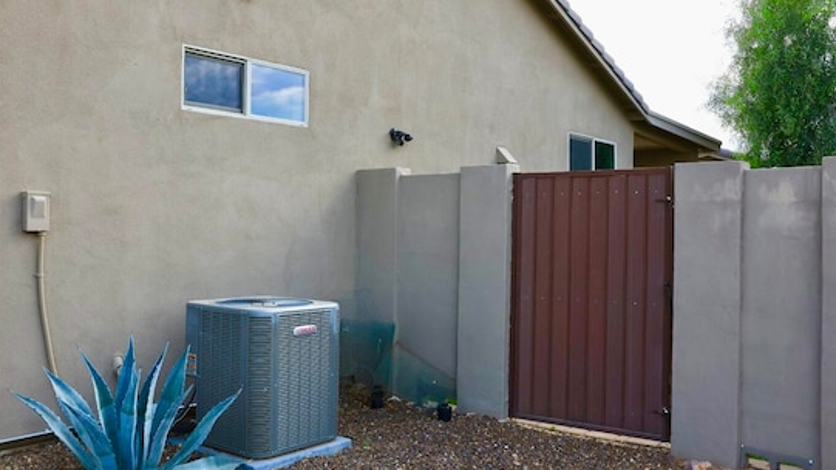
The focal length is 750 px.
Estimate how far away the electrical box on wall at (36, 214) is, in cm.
492.2
